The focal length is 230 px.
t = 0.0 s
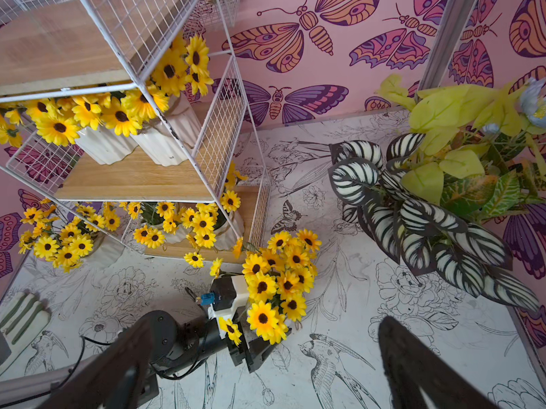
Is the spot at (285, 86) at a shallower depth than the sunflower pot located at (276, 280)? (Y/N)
N
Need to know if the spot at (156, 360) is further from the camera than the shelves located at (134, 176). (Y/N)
N
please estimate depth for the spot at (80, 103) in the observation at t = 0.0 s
Approximately 8.5 inches
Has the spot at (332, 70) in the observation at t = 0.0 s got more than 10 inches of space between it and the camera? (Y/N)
Y
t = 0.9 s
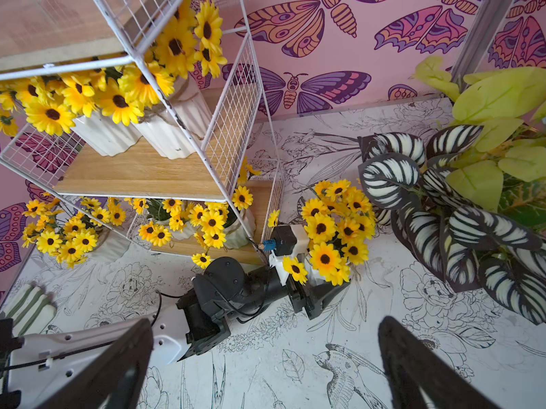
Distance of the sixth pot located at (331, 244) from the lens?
Approximately 11.5 inches
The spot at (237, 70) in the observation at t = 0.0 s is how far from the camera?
Approximately 13.8 inches
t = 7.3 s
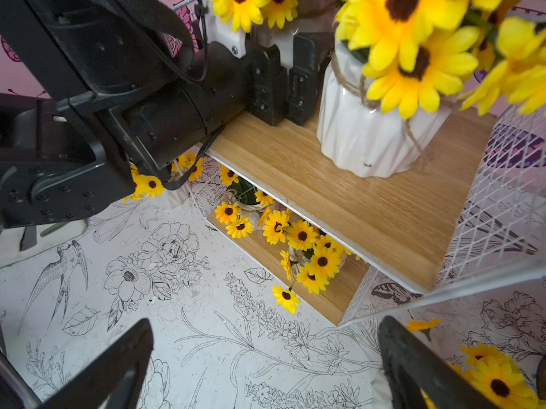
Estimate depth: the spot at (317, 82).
Approximately 7.8 inches
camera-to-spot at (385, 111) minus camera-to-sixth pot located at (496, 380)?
Approximately -3.8 inches
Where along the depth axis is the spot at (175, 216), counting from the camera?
Approximately 18.4 inches
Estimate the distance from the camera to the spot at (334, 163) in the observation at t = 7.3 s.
Approximately 8.1 inches
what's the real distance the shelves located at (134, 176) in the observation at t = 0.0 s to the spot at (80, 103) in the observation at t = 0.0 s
Approximately 5.5 inches
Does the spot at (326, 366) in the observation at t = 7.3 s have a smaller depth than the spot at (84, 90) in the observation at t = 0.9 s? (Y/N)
N
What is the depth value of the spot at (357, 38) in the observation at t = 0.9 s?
Approximately 20.4 inches
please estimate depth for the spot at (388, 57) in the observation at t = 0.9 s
Approximately 21.6 inches
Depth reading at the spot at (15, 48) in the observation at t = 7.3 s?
Approximately 4.1 inches
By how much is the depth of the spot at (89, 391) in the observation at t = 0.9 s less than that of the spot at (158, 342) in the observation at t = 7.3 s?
11.8 inches
